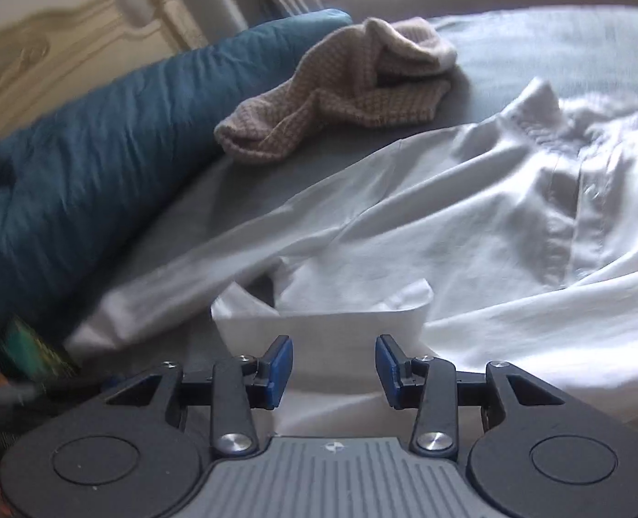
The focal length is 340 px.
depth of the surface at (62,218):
44.4 cm
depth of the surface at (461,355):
17.7 cm
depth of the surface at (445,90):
40.2 cm
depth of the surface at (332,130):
47.2 cm
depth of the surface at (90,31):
80.0 cm
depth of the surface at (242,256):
36.0 cm
